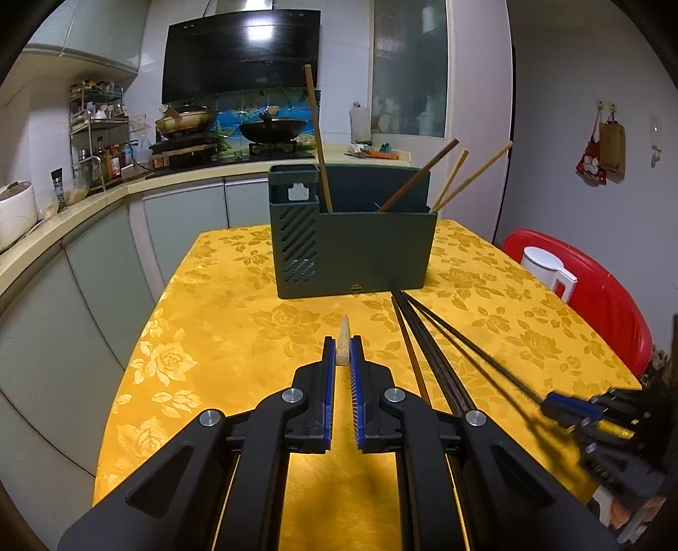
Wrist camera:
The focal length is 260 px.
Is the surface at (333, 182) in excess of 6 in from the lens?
Yes
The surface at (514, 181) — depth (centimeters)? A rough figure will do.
179 cm
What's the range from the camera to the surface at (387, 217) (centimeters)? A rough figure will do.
30 cm
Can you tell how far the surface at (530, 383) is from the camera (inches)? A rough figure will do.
8 in
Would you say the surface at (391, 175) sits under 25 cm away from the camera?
No
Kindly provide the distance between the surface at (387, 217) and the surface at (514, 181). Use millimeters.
2210 mm
